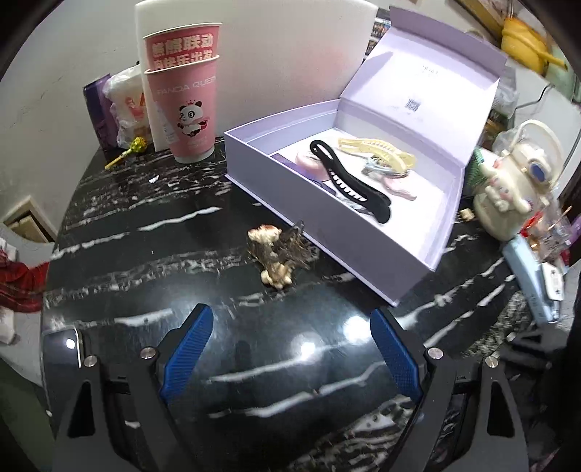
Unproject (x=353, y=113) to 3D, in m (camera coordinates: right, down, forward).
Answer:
(0.102, -0.212, 0.302)

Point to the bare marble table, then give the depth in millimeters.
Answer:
(145, 254), 178 millimeters

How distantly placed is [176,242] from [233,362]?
0.12m

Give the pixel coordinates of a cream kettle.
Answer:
(515,188)

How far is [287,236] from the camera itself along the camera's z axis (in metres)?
0.17

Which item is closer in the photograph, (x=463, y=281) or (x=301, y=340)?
(x=301, y=340)

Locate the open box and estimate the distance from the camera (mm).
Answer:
(326, 250), 196 mm

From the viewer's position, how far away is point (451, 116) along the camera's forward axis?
0.724 feet

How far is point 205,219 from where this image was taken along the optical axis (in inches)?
8.15

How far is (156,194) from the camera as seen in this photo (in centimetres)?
22.3

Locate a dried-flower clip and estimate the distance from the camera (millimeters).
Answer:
(276,254), 157 millimeters

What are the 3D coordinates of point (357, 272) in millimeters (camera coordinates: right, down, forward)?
(58, 23, 185)

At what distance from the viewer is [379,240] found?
146mm

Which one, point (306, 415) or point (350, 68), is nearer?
point (306, 415)

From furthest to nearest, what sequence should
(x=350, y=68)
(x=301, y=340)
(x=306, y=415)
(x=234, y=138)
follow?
(x=350, y=68)
(x=234, y=138)
(x=301, y=340)
(x=306, y=415)

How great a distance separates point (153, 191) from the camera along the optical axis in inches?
8.87

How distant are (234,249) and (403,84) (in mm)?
347

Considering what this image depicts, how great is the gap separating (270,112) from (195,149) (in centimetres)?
13.1

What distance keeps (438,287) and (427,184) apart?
0.17 meters

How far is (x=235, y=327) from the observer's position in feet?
0.50

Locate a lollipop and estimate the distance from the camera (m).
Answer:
[126, 153], 0.253 m

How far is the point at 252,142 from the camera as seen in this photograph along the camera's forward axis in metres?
0.23
